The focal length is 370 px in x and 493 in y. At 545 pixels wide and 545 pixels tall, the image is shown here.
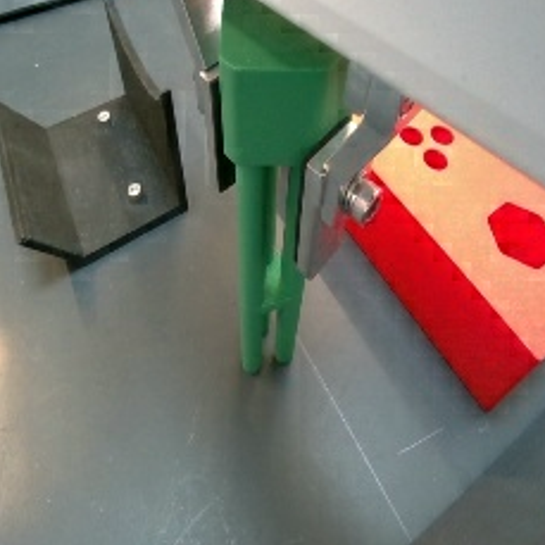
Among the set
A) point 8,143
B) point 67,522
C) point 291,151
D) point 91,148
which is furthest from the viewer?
point 91,148

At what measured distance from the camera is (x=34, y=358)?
0.704 feet

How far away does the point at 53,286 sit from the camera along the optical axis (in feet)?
0.780

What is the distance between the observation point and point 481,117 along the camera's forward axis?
66 millimetres

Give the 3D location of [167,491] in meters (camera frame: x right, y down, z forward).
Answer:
(-0.054, 0.084, 0.186)

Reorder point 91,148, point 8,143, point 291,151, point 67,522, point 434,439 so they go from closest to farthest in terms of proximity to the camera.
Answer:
point 291,151 → point 67,522 → point 434,439 → point 8,143 → point 91,148

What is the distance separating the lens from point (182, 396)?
0.209 meters

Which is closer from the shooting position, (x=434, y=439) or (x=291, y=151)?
(x=291, y=151)

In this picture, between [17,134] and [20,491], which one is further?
[17,134]

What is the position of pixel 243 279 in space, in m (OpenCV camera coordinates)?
(-0.013, 0.002, 0.165)

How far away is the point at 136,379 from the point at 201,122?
0.181m

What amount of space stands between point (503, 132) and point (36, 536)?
8.70 inches

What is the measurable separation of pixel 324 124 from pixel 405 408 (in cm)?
14.7

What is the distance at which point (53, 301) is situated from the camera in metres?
0.233

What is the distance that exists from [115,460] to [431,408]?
6.91 inches

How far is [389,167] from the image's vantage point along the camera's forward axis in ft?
0.747

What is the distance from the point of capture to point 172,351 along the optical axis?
0.725 feet

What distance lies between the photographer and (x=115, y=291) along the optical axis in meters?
0.238

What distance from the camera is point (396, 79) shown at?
0.074 metres

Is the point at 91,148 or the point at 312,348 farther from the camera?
the point at 91,148

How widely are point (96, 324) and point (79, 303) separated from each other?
0.018m

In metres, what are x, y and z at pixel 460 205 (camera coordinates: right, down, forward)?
(0.107, -0.028, 0.215)

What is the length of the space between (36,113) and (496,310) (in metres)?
0.365
